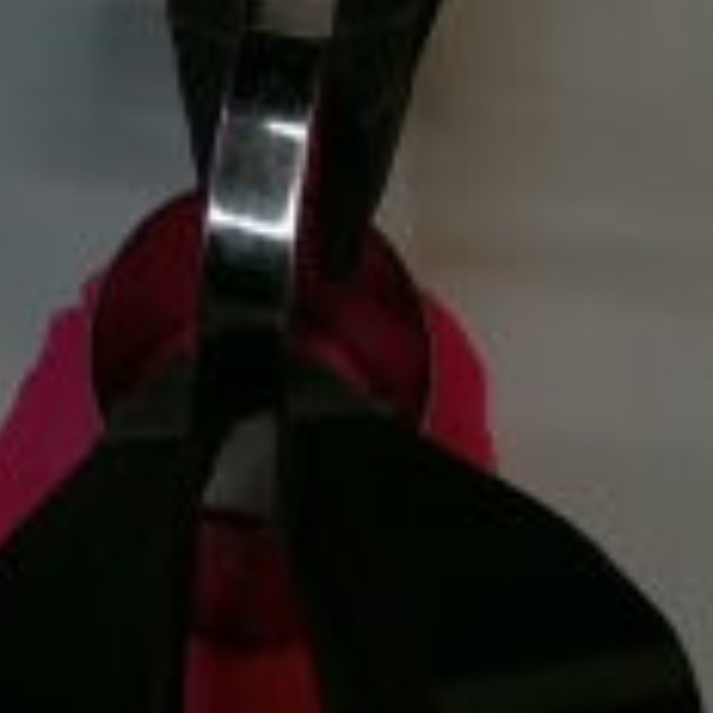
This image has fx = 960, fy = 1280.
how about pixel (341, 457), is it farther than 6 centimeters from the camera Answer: yes
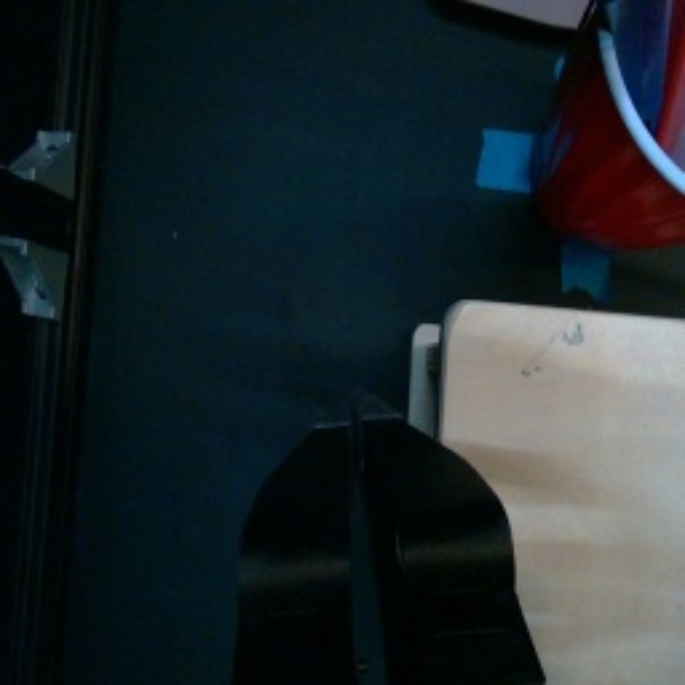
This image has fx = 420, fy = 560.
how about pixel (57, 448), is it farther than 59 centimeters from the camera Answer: no
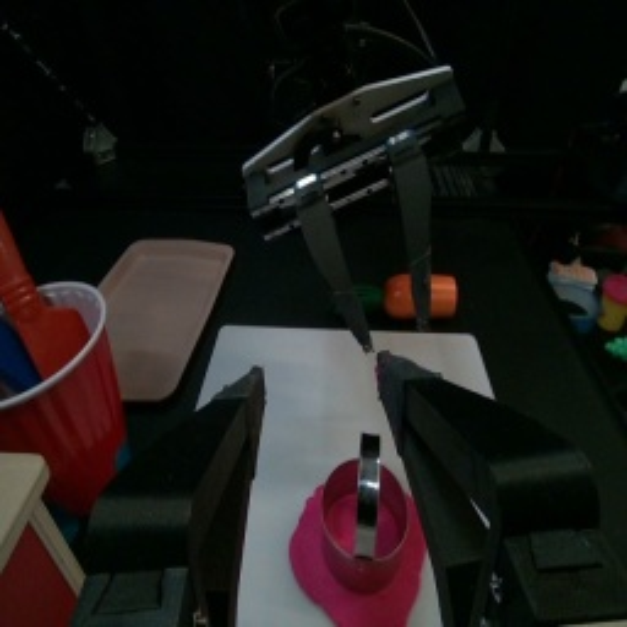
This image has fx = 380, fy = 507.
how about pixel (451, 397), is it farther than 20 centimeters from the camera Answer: no
